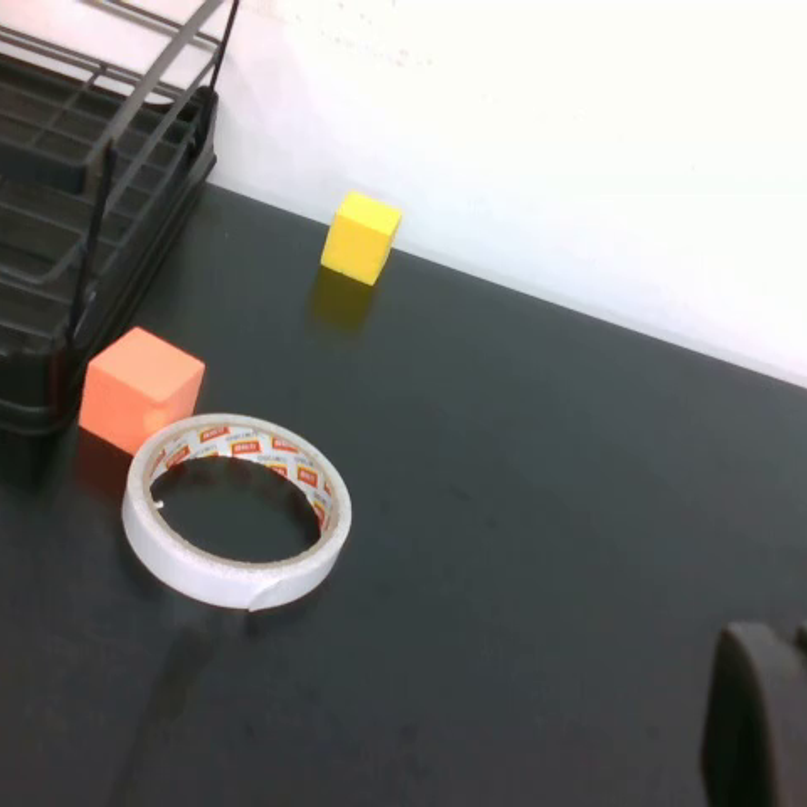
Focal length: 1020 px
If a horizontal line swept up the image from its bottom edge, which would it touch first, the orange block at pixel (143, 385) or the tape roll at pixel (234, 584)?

The tape roll.

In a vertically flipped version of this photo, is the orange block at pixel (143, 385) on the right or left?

Left.

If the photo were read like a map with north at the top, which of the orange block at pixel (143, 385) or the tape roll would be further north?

The orange block.

